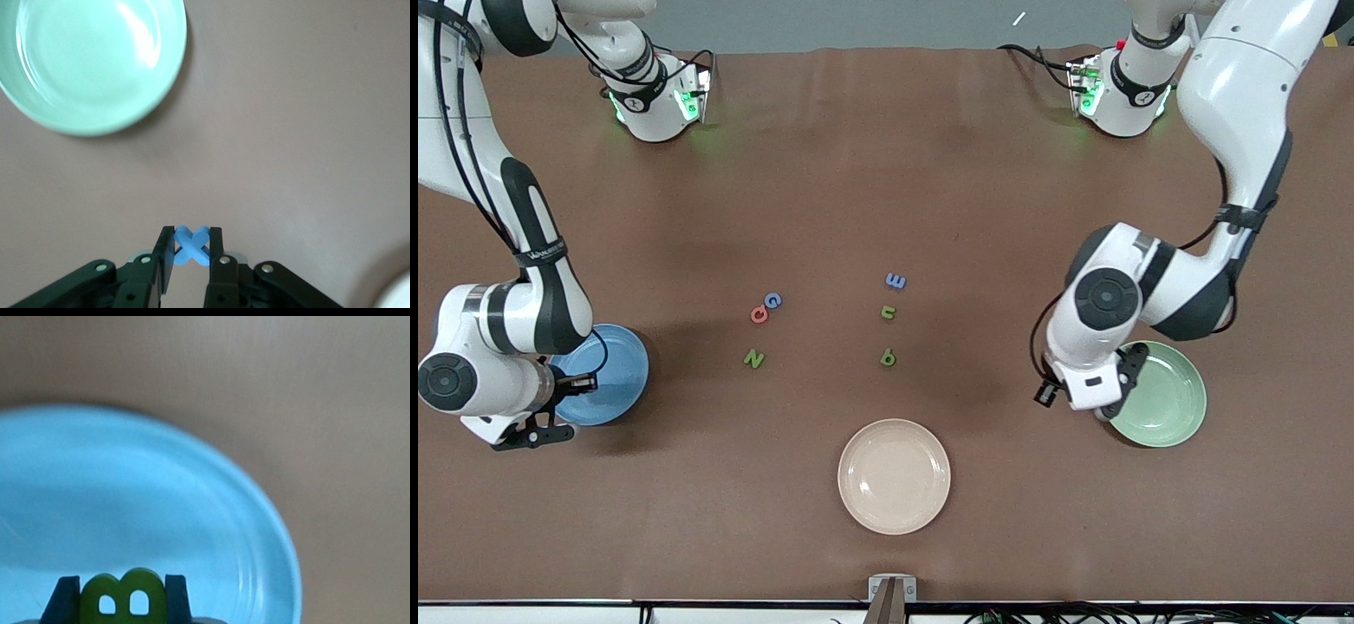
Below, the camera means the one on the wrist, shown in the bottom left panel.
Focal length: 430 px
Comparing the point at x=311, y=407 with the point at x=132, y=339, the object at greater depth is the point at x=311, y=407.
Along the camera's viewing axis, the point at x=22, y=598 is 7 in out.
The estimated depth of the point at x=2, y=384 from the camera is 6 in.
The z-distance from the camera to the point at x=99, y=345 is 6 in.
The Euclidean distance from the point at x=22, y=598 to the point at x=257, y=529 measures 4 in.
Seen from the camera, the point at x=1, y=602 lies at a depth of 7 in.
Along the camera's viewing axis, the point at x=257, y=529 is 7 in out.
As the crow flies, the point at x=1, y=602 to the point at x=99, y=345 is 5 in.
